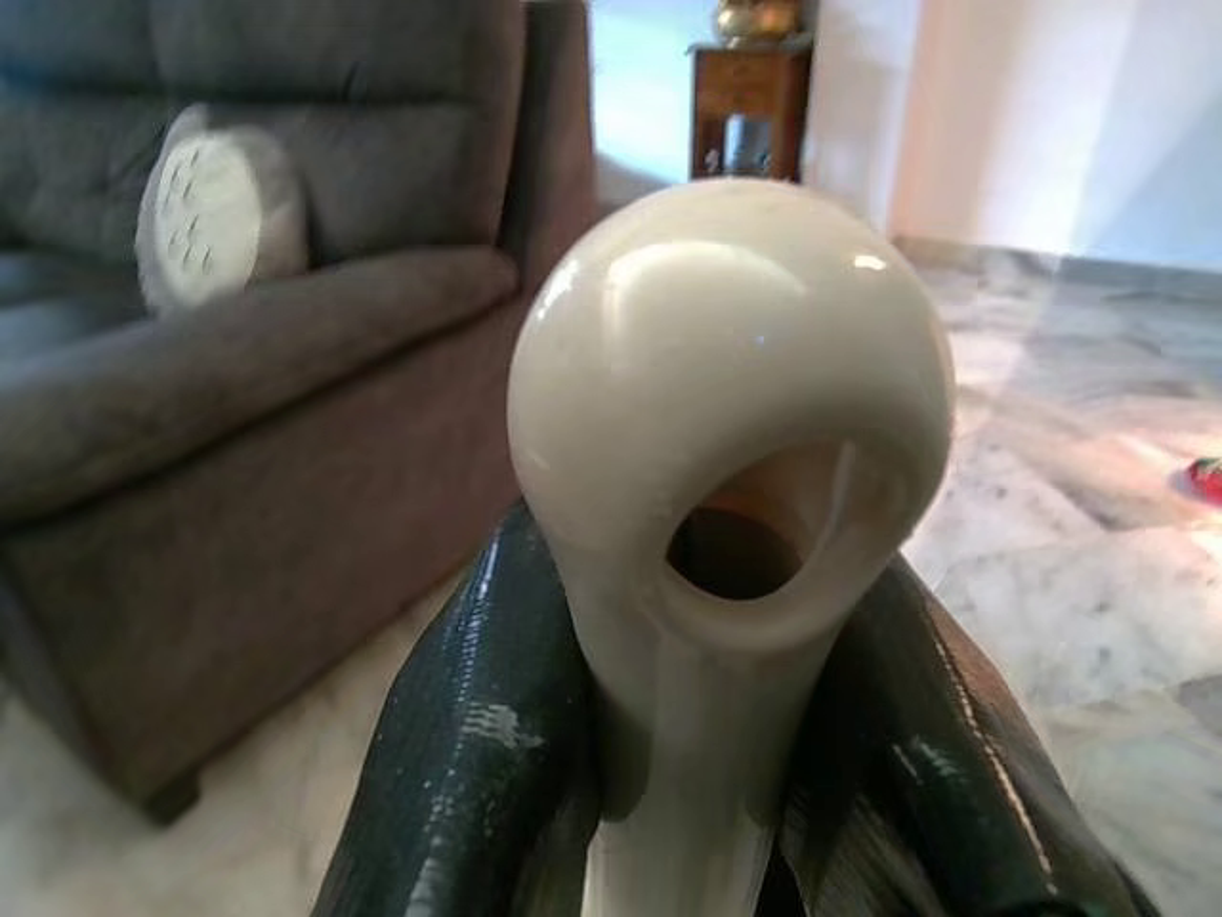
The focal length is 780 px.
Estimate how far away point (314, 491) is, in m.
0.864
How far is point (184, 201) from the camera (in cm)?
99.5
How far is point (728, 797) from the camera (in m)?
0.070
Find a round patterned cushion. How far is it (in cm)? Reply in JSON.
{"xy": [212, 209], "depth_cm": 97.8}
